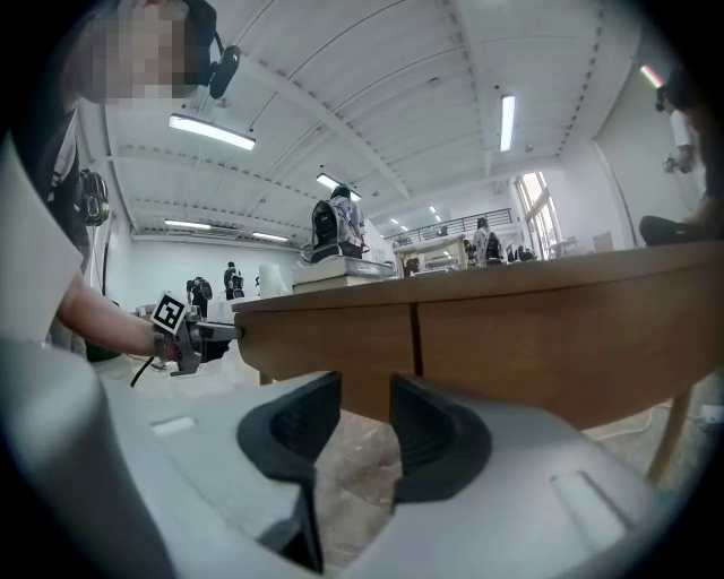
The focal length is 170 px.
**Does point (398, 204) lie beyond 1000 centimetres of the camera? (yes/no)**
No.

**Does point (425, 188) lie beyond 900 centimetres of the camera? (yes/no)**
No.

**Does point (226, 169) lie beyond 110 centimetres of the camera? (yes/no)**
Yes.

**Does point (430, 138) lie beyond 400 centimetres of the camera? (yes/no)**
No.

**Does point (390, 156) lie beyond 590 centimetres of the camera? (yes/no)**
No.

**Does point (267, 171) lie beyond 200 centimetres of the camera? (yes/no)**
Yes.

